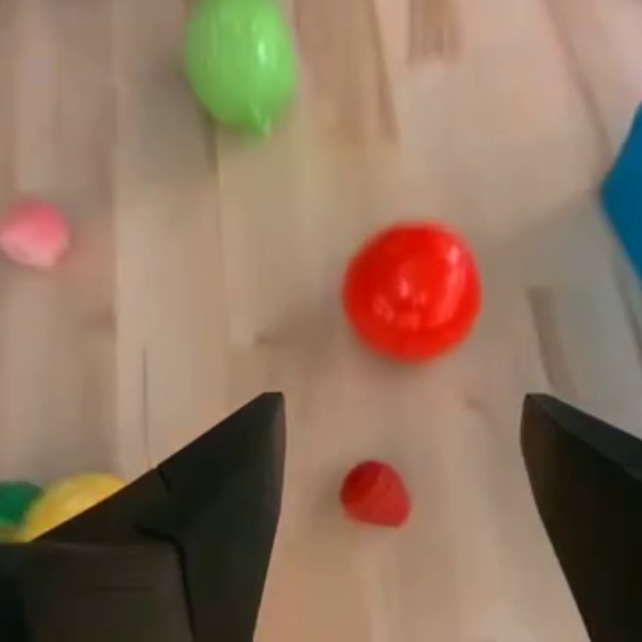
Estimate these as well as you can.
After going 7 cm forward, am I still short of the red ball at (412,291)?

yep

